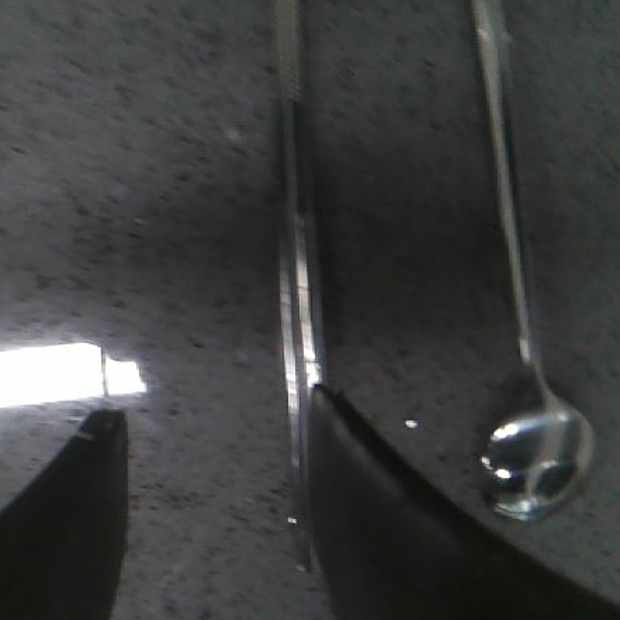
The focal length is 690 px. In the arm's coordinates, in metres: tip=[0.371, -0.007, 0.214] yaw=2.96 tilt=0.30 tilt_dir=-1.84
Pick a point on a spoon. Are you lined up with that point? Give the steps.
Spoon: at (539, 453)
Spot straight below the gripper: (214, 351)
Error right in the picture: about 0.104 m
Error up in the picture: about -0.037 m
Picture right, in the arm's axes = (cos(yaw), sin(yaw)) = (cos(2.96), sin(2.96)) = (-0.984, 0.181)
Picture up, in the arm's axes = (-sin(yaw), cos(yaw)) = (-0.181, -0.984)
Move = error right * picture right + error up * picture up = 0.104 * (-0.984, 0.181) + (-0.037) * (-0.181, -0.984) = (-0.096, 0.055) m
Target = tip + move = (0.371, -0.007) + (-0.096, 0.055) = (0.275, 0.048) m
Distance to move = sqrt((-0.096)^2 + 0.055^2) = 0.111 m
Lined up (within 0.02 m)? 0.111 >= 0.02, so no
